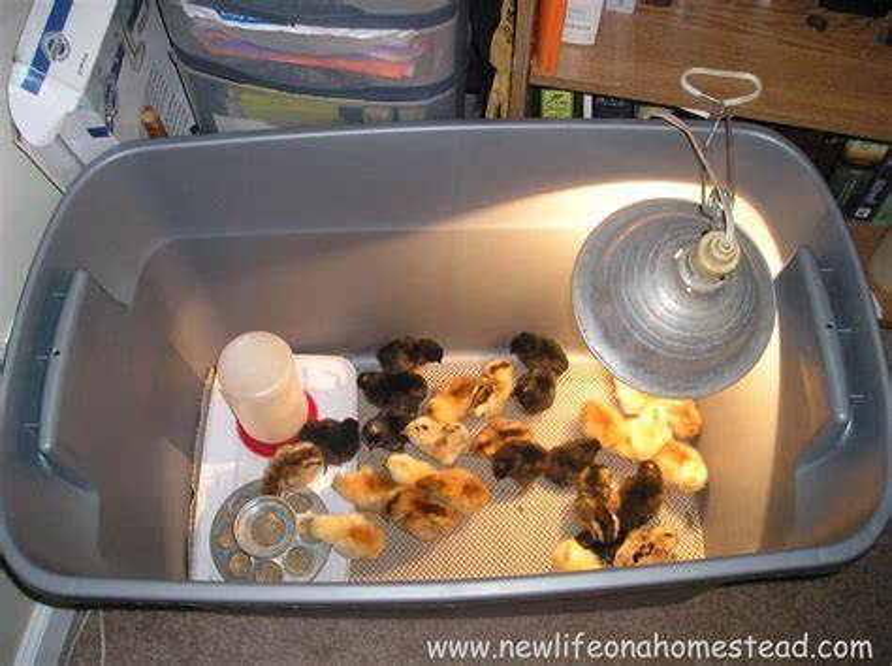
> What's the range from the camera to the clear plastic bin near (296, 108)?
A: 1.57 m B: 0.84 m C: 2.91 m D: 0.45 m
A
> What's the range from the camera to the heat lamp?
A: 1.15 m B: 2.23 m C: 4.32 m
A
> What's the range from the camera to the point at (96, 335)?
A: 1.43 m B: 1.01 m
A
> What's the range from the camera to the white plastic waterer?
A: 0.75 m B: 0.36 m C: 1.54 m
C
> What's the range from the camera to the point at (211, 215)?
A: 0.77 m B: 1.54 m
B
